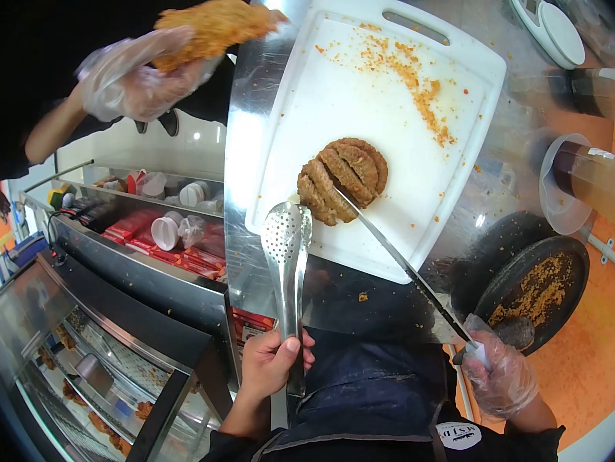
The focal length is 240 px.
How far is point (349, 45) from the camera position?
19.4 centimetres

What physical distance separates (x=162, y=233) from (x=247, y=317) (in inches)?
19.76

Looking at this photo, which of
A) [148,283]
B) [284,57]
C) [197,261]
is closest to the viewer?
[284,57]

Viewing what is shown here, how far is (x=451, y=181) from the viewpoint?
0.241m

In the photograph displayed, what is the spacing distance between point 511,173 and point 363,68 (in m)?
0.240

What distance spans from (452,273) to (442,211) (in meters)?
0.114

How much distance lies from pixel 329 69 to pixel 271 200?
173 mm

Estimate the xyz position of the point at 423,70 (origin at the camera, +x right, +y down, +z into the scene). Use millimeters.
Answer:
(123, -177, 190)

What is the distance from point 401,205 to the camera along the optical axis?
26.5 cm

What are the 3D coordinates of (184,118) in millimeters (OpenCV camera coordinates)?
(-696, -626, 1081)

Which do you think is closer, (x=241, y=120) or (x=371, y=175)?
(x=371, y=175)

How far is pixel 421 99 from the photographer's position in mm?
205

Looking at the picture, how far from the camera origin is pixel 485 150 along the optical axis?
22.1 centimetres

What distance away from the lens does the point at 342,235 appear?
11.67 inches

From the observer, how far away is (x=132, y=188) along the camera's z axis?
1.017m

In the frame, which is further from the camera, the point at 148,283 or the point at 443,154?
the point at 148,283

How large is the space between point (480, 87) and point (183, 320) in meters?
0.685

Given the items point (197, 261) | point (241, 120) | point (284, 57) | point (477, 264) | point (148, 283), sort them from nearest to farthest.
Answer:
point (284, 57) → point (241, 120) → point (477, 264) → point (148, 283) → point (197, 261)

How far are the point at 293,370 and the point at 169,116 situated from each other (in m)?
1.379

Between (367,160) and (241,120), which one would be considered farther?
(241,120)

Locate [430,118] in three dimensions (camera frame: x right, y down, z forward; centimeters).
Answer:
(13.4, -12.5, 21.2)

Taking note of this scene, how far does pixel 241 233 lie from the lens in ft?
1.109

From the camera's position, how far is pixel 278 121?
251 millimetres
